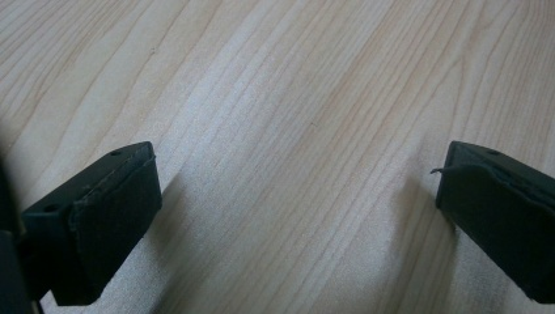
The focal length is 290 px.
**Which sits in front relative to the camera, the surface at <138, 219> or the surface at <268, 186>?**
The surface at <138, 219>

**Which sits in front relative to the camera, the surface at <316, 60> or the surface at <59, 177>?**
The surface at <59, 177>

**Find the distance between the surface at <532, 156> and the camera.**
Approximately 4.0 in

**How far away from the viewer does the surface at <37, 101> sit?**
Approximately 4.4 in

**Distance of the surface at <73, 109> from the lens?**
Approximately 4.3 in

